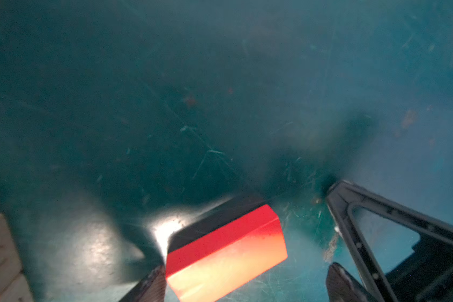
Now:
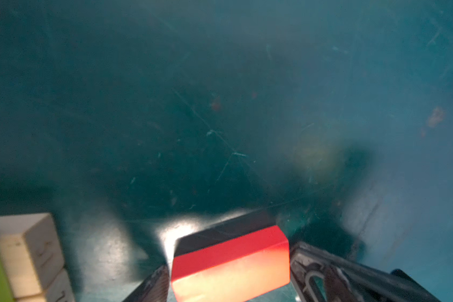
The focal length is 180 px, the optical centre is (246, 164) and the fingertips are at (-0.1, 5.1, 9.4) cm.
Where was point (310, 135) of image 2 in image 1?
[288, 134]
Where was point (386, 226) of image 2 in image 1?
[362, 223]
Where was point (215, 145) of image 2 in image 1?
[189, 141]
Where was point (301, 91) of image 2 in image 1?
[279, 89]
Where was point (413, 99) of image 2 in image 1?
[387, 101]
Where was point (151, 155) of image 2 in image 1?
[120, 151]
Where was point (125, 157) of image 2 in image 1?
[90, 153]
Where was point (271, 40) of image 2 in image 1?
[247, 36]
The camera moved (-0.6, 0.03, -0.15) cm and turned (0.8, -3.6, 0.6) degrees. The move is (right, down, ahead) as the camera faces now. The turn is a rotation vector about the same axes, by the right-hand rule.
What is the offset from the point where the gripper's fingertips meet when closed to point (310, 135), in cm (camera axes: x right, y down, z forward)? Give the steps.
Same point in image 1: (288, 134)
Lens distortion: small
Without the rotation = (288, 134) rotated by (-0.8, 3.6, -0.6) degrees = (300, 136)
Disparity in x = 300 - 310 = -10 px
Pixels from centre = 300 - 246 = 54 px
Depth = (focal length · move right - pixels from centre · move ahead) / disparity = (180 · (-0.6) - 54 · (-0.15)) / (-10) = (-108 - (-8.1)) / (-10) = -99.9 / (-10) = 10.0 cm
Right of the camera = (x - centre x) · depth / focal length = (310 - 246) · 10.0 / 180 = 3.6 cm
Down from the camera = (y - centre y) · depth / focal length = (135 - 164) · 10.0 / 180 = -1.6 cm
Offset = (right, down, depth) - fingertips = (3.6, -1.6, 10.0) - (-0.1, 5.1, 9.4) = (3.7, -6.7, 0.6) cm
Is that point where the fingertips would close? no
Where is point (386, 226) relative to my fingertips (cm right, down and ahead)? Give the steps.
Same point in image 1: (362, 223)
Lens distortion: small
Without the rotation = (362, 223) rotated by (-0.8, 3.6, -0.6) degrees = (380, 227)
Disparity in x = 380 - 386 = -6 px, too small to triangulate
Estimated depth ≈ 14.1 cm
Right of the camera ≈ 10.9 cm
Down from the camera ≈ 4.5 cm
Offset = (right, down, depth) - fingertips = (10.9, 4.5, 14.1) - (-0.1, 5.1, 9.4) = (11.0, -0.6, 4.7) cm
Is that point where the fingertips would close? no
